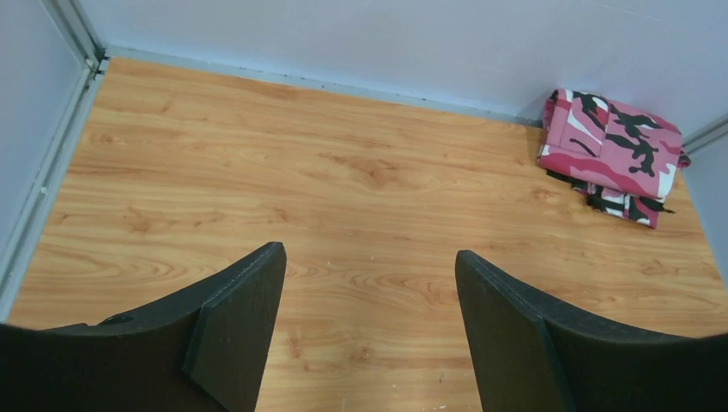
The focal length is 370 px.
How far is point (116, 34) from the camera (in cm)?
58.0
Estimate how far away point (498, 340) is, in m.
0.100
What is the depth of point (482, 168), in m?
0.657
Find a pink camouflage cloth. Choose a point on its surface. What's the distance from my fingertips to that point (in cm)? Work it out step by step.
Where the fingertips would meet: pixel (368, 256), depth ~ 14.9 cm
Pink camouflage cloth: pixel (613, 152), depth ~ 65.3 cm
Forward = object depth - fingertip depth = 65.3 - 14.9 = 50.4 cm
Right of the fingertips ~ 43.3 cm
Down from the fingertips ~ -12.1 cm
Total distance = sqrt(forward**2 + right**2 + down**2) = sqrt(50.4**2 + 43.3**2 + (-12.1)**2) = 67.5 cm
